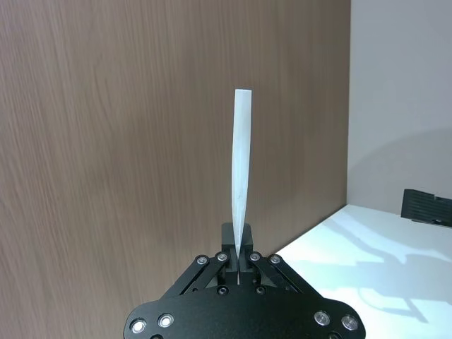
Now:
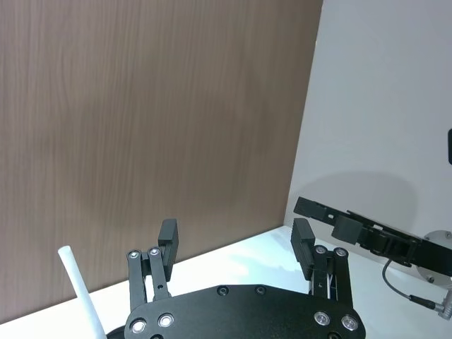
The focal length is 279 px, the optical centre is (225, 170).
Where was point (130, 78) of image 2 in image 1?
[168, 84]
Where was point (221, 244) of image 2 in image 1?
[289, 239]
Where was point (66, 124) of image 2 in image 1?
[114, 151]
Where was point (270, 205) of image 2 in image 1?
[330, 186]
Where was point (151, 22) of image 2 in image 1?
[178, 14]
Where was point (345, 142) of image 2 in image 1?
[408, 100]
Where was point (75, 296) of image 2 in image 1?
hidden
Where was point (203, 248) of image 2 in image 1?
[272, 247]
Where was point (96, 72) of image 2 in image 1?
[133, 86]
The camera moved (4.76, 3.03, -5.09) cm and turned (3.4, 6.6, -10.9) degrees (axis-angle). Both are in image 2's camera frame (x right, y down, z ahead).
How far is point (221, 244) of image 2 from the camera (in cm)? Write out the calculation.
In image 1: (289, 239)
Lens distortion: small
Corrected for the turn = (289, 239) rotated by (-3.4, -6.6, 10.9) degrees = (241, 263)
Shift in x = 241 − 221 = 20 px
Pixels from centre = 241 − 225 = 16 px
Depth = (focal length × move right − pixels from centre × move ahead) / shift = (279 × 4.76 − 16 × (-5.09)) / 20 = (1328.04 − (-81.44)) / 20 = 1409.48 / 20 = 70.5 cm
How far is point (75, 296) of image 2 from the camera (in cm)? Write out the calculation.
In image 1: hidden, so can't triangulate
Estimated depth ≈ 44.5 cm
